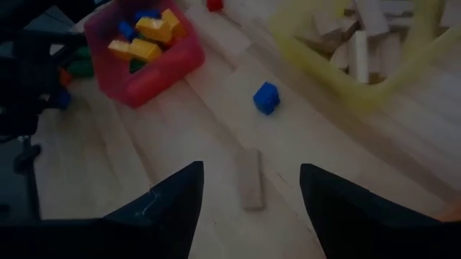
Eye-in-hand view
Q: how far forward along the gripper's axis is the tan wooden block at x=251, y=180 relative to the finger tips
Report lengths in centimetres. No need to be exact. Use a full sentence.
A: Only counting the approach direction, the tan wooden block at x=251, y=180 is forward of the fingertip plane by 16 cm.
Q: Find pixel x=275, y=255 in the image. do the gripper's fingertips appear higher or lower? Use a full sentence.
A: In the image, the gripper's fingertips appear higher than pixel x=275, y=255.
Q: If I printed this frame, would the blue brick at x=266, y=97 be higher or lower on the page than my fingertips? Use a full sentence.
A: The blue brick at x=266, y=97 is higher in the frame.
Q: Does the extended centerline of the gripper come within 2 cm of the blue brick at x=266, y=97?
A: No.
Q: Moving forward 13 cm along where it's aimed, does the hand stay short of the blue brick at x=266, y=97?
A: Yes.
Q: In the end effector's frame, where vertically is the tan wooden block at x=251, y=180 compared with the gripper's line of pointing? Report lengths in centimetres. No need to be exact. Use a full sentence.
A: Measured in the wrist cam image, the tan wooden block at x=251, y=180's vertical distance from the end effector's aim line is 11 cm down.
